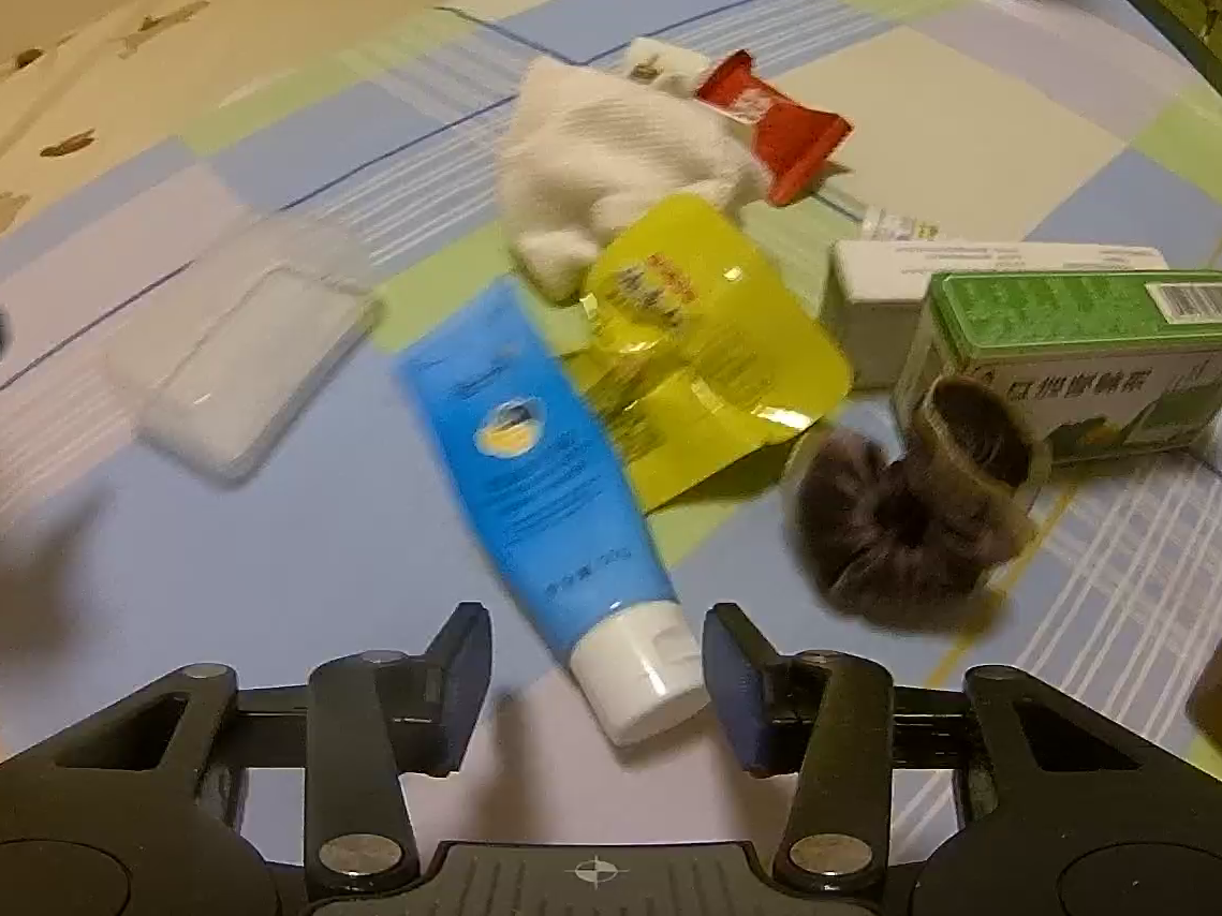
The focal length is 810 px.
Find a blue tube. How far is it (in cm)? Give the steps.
Position in the image: (528, 456)
Edges: (489, 550), (626, 481)
Apparent span = sqrt((626 - 489)^2 + (550 - 481)^2) = 153 px
Physical span ≈ 3.5 cm
Depth = focal length * physical span / apparent span = 810 * 3.5 / 153 = 18.5 cm
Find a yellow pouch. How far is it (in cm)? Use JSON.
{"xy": [706, 364], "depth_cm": 21.5}
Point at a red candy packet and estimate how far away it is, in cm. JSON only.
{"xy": [796, 136], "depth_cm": 29.7}
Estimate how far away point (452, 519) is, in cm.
21.7
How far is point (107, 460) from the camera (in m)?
0.232
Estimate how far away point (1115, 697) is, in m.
0.175
